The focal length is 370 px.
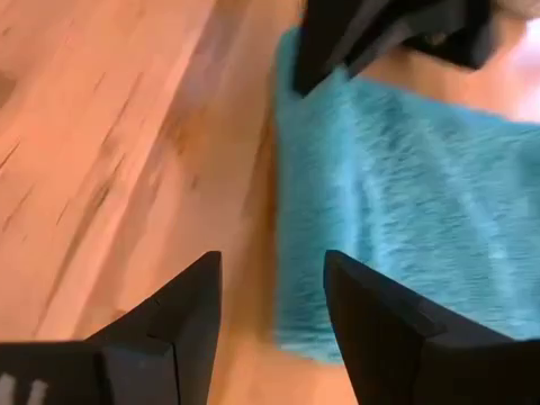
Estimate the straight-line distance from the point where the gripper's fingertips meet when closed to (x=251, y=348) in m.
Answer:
0.043

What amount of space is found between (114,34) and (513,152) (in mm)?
247

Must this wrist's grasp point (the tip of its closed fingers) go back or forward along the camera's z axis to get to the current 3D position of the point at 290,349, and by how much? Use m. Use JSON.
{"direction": "forward", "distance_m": 0.026}

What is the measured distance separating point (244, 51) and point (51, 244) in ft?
0.456

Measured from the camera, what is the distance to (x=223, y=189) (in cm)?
15.7

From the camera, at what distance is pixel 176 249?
0.138 meters

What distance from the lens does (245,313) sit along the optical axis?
139 mm

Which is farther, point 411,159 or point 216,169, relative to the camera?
point 411,159

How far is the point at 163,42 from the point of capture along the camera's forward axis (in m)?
0.179

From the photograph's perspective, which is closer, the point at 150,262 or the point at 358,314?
the point at 358,314

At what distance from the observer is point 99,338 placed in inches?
2.21

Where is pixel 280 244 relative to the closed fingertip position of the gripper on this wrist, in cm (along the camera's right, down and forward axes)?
(0.3, -0.1, 4.3)

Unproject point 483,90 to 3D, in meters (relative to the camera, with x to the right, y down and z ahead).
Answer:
(0.153, -0.081, 0.274)

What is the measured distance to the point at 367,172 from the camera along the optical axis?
19.3 cm

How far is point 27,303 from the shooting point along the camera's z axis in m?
0.111

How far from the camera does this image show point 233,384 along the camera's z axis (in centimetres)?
12.6

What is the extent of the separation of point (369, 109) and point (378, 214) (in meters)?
0.065

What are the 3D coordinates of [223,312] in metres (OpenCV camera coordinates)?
(-0.018, 0.041, 0.135)

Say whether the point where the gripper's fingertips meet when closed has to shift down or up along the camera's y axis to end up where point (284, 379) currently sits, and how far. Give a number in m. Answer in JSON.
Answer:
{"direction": "down", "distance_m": 0.046}

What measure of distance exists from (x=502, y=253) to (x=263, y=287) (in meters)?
0.142

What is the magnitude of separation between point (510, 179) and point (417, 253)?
10.0 centimetres

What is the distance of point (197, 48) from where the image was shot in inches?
7.30

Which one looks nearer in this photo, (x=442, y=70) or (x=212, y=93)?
(x=212, y=93)

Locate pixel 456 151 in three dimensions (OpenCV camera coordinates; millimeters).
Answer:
(110, -31, 226)

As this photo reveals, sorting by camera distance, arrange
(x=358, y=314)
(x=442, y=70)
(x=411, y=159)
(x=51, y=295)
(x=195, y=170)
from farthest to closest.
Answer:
1. (x=442, y=70)
2. (x=411, y=159)
3. (x=195, y=170)
4. (x=51, y=295)
5. (x=358, y=314)

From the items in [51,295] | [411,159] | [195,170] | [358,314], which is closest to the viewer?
[358,314]

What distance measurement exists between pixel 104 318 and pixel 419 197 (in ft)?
0.536
